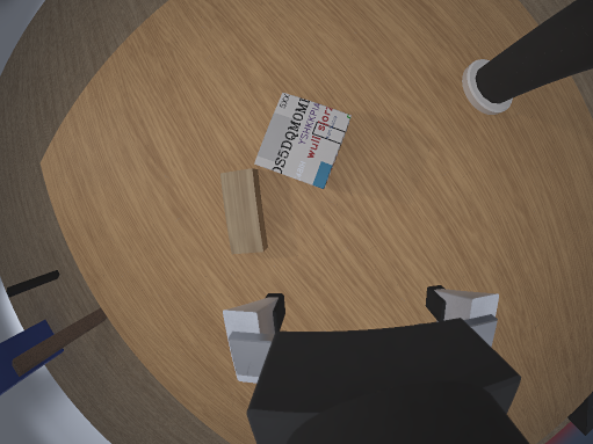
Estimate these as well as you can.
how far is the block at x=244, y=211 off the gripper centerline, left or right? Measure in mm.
About 124 millimetres to the left, I think.
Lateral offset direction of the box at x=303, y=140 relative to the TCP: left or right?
Left!
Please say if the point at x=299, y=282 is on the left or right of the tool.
Hmm, left.
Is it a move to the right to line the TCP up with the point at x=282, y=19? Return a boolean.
False
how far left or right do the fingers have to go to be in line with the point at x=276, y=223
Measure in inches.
3.4 inches to the left, roughly.
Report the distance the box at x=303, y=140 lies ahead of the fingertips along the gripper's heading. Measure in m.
Roughly 0.153 metres ahead of the tips.
